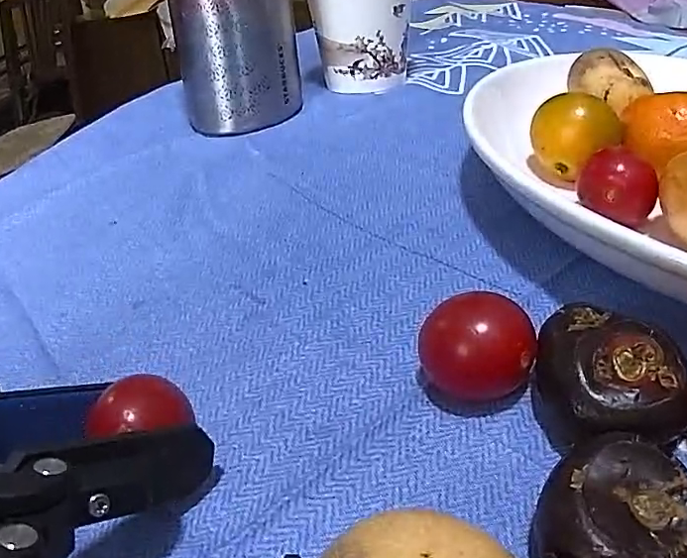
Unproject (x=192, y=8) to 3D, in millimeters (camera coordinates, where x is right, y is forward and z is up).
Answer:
(-87, 315, 155)

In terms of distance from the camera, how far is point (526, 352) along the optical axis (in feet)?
0.499

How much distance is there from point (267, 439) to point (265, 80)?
0.798 feet

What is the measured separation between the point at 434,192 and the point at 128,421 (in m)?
0.167

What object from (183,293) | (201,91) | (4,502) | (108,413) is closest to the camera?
(4,502)

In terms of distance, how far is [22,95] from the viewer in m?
1.756

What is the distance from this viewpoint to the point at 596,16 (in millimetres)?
529

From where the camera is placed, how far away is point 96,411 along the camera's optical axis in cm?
14.6

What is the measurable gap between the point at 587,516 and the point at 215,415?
108mm

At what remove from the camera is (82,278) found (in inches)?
9.68

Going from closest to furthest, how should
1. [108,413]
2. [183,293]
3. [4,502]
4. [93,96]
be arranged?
[4,502]
[108,413]
[183,293]
[93,96]

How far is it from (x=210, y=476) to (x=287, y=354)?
4.9 centimetres

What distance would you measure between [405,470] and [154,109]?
335 millimetres

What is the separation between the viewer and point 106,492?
115 mm

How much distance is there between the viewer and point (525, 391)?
16.4 cm

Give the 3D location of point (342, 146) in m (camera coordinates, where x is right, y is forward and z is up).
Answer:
(-0.002, 0.316, 0.070)

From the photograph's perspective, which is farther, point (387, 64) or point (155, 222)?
point (387, 64)

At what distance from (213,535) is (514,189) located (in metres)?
0.150

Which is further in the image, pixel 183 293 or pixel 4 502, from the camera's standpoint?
pixel 183 293

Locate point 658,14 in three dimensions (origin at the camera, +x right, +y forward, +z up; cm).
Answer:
(52.6, 91.5, 50.4)

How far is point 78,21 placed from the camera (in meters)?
1.564

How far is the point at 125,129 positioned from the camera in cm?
37.8

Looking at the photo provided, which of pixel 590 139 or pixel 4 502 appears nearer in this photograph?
pixel 4 502
